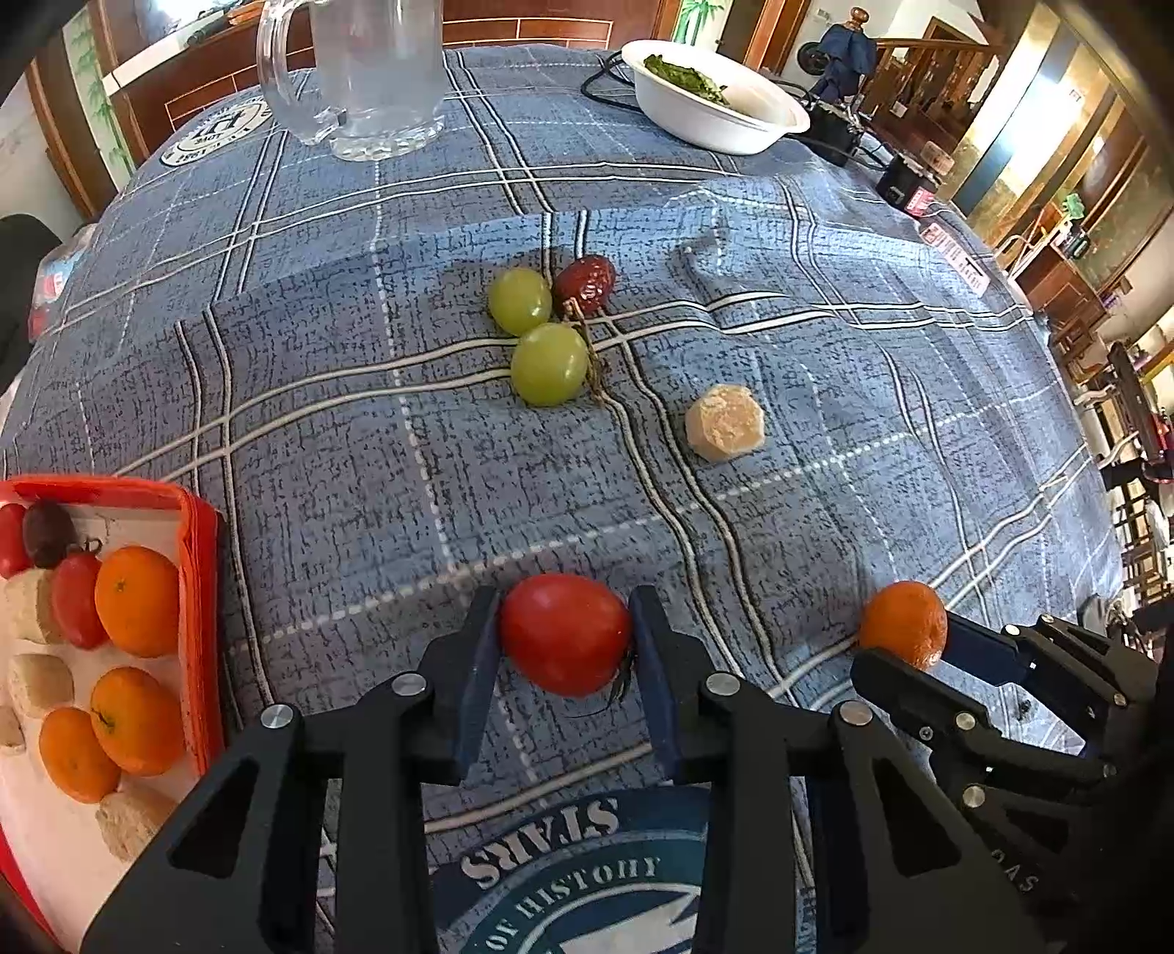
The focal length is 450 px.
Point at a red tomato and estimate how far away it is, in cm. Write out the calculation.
Pixel: (564, 627)
Edges: (502, 603), (621, 659)
Apparent span = sqrt((621 - 502)**2 + (659 - 603)**2) = 132 px
Physical span ~ 3.3 cm
Depth = focal length * physical span / apparent span = 450 * 3.3 / 132 = 11.2 cm
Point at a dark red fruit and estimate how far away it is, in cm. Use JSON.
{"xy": [588, 279], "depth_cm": 15.9}
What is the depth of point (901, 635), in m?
0.114
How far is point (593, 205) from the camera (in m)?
0.205
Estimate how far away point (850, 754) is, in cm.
5.4
